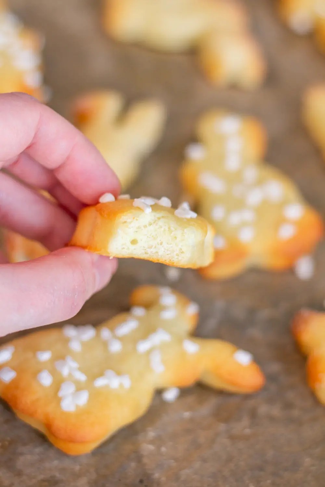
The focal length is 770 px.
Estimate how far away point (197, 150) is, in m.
0.380
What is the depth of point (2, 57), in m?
0.387
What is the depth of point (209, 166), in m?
0.373
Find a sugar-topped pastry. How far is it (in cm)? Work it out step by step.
Location: (145, 231)
Opposite edges: (78, 221), (212, 241)
Size in pixels = sqrt((212 - 78)^2 + (241 - 221)^2) = 135 px
True size: about 4.6 cm
Distance = focal length * true size / size in pixels = 770 * 4.6 / 135 = 26.2 cm
